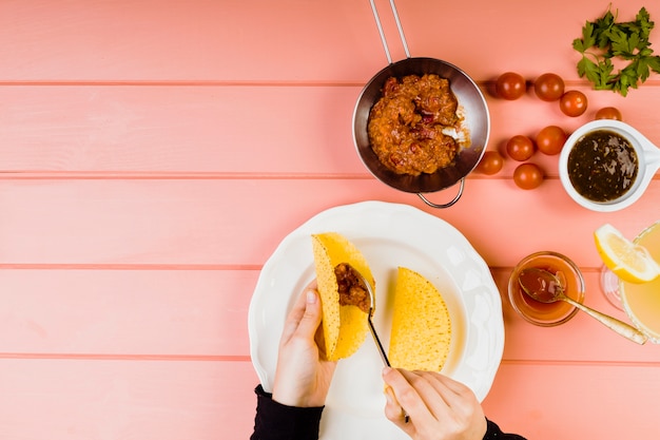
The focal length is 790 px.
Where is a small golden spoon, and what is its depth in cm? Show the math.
Position in the image: (556, 292)
Opposite edges: (520, 273), (645, 341)
Size in pixels = √((645 − 520)² + (341 − 273)²) = 142 px
Actual size ≈ 14.7 cm
Distance from the camera = focal length × actual size ÷ size in pixels = 790 × 14.7 ÷ 142 = 81.8 cm
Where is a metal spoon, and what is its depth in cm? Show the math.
Position in the image: (370, 324)
Opposite edges: (347, 263), (406, 421)
Size in pixels = √((406 − 347)² + (421 − 263)²) = 169 px
Actual size ≈ 17.0 cm
Distance from the camera = focal length × actual size ÷ size in pixels = 790 × 17.0 ÷ 169 = 79.5 cm
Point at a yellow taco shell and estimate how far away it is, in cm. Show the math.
Position in the image: (333, 313)
Opposite edges: (332, 232), (345, 357)
Size in pixels = √((345 − 332)² + (357 − 232)²) = 126 px
Actual size ≈ 12.5 cm
Distance from the camera = focal length × actual size ÷ size in pixels = 790 × 12.5 ÷ 126 = 78.4 cm
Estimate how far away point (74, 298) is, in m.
0.87
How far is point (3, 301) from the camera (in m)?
0.87
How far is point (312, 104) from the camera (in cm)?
85.5
